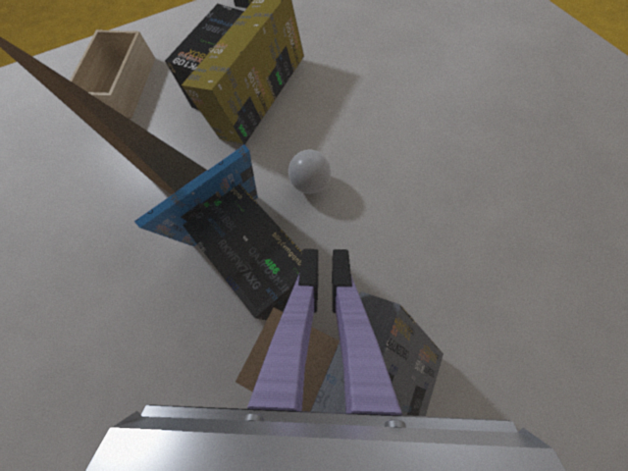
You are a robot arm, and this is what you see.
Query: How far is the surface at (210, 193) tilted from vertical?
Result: 15°
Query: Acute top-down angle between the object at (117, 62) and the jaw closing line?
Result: 87°
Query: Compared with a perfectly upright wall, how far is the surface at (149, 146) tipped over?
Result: 0°
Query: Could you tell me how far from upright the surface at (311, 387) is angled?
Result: 90°
